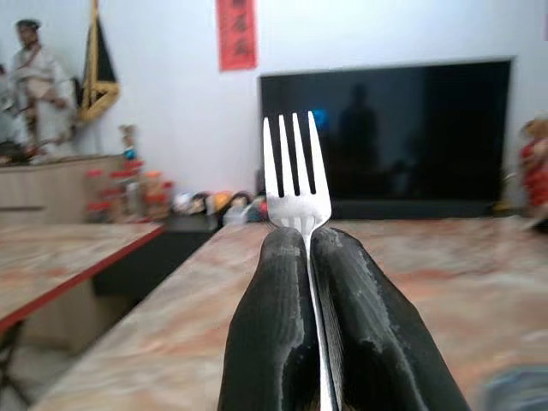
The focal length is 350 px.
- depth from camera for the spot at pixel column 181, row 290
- about 0.545m
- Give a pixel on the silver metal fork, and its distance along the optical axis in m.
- column 297, row 208, 0.121m
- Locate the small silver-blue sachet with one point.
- I don't see any small silver-blue sachet in this image.
